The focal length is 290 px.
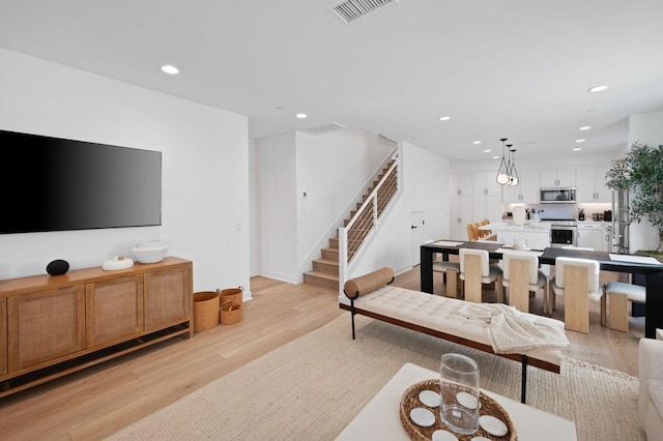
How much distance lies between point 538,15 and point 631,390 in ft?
9.52

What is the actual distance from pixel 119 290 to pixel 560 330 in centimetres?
377

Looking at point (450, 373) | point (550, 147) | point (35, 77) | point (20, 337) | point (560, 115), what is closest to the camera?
point (450, 373)

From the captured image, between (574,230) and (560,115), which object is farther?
(574,230)

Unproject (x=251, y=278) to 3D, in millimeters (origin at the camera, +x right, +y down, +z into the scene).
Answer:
(-1559, 1136, 5613)

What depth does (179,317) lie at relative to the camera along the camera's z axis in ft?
10.2

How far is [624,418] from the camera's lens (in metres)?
1.93

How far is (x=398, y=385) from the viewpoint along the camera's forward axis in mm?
1689

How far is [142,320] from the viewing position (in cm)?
281

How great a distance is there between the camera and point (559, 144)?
660 cm

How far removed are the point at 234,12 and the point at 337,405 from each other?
290cm

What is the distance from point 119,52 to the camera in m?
2.54

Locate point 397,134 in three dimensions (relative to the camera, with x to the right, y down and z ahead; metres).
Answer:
(1.27, -1.67, 5.60)

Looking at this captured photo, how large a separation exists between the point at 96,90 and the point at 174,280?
6.88ft

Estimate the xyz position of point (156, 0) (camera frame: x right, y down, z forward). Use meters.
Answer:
(-1.15, -1.45, 1.91)

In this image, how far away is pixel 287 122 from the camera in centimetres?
469

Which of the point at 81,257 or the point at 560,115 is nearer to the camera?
the point at 81,257

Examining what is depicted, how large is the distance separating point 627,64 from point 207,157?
4719 millimetres

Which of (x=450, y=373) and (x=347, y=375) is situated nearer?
(x=450, y=373)

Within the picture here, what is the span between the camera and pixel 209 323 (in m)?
3.44

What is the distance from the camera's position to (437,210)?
7879 millimetres

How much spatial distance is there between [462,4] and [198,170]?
131 inches

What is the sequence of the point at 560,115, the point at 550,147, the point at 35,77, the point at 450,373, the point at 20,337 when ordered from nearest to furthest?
the point at 450,373 → the point at 20,337 → the point at 35,77 → the point at 560,115 → the point at 550,147
